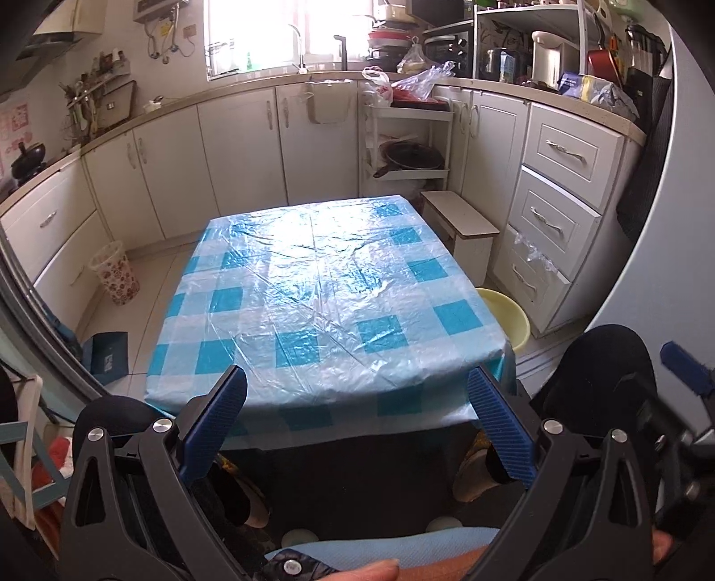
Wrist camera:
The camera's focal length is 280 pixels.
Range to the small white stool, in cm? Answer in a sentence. From where the picture was taken, the small white stool is about 90.8 cm away.
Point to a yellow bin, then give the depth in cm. (507, 315), 63.2 cm
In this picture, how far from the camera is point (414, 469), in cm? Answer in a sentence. The camera is separated from point (414, 469) by 56.3 cm.
